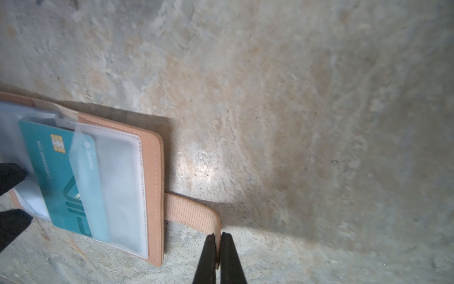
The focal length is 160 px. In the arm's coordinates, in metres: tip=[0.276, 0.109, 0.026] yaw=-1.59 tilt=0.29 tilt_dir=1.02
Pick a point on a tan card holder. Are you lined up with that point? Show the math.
Tan card holder: at (166, 206)
Going straight down, the gripper lands at: (223, 225)
Offset right in the image ≈ -0.041 m
Offset up in the image ≈ 0.007 m
Image right, in the arm's axes = (cos(yaw), sin(yaw)) = (cos(-1.59), sin(-1.59)) = (-0.019, -1.000)
Image up, in the arm's axes = (-sin(yaw), cos(yaw)) = (1.000, -0.019)
Move = offset right × image right + offset up × image up = -0.041 × (-0.019, -1.000) + 0.007 × (1.000, -0.019) = (0.008, 0.041) m
Goal = tip + move = (0.276, 0.109) + (0.008, 0.041) = (0.284, 0.150) m
Distance to move = √(0.008² + 0.041²) = 0.042 m
Lined up (within 0.02 m)? 0.042 ≥ 0.02, so no
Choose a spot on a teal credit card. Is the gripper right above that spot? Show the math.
Teal credit card: at (48, 140)
Going straight down, the gripper lands at: (223, 225)
Offset right in the image ≈ -0.125 m
Offset up in the image ≈ 0.051 m
Image right, in the arm's axes = (cos(yaw), sin(yaw)) = (cos(-1.59), sin(-1.59)) = (-0.019, -1.000)
Image up, in the arm's axes = (-sin(yaw), cos(yaw)) = (1.000, -0.019)
Move = offset right × image right + offset up × image up = -0.125 × (-0.019, -1.000) + 0.051 × (1.000, -0.019) = (0.053, 0.124) m
Goal = tip + move = (0.276, 0.109) + (0.053, 0.124) = (0.329, 0.233) m
Distance to move = √(0.053² + 0.124²) = 0.135 m
Lined up (within 0.02 m)? 0.135 ≥ 0.02, so no
